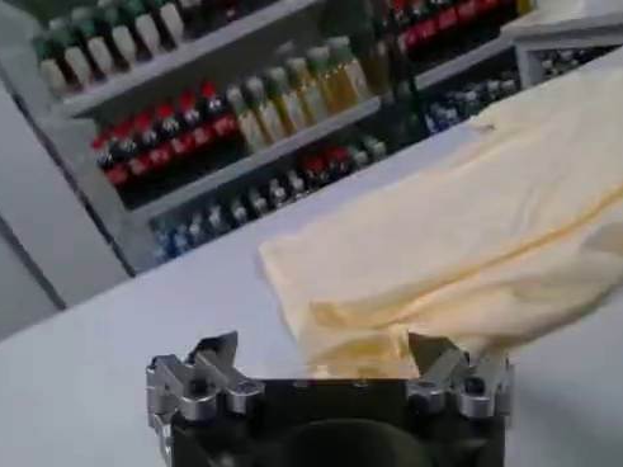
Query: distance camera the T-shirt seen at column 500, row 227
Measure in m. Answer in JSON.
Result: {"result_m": 0.356}
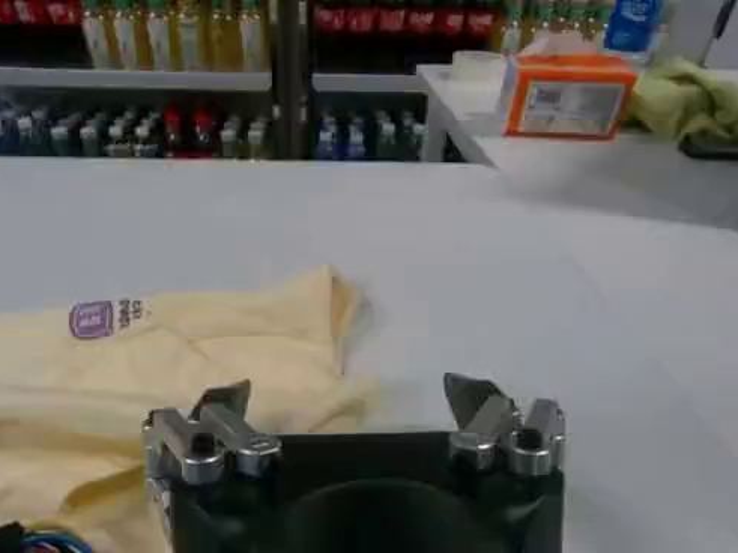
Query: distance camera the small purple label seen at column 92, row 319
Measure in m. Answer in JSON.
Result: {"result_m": 0.313}
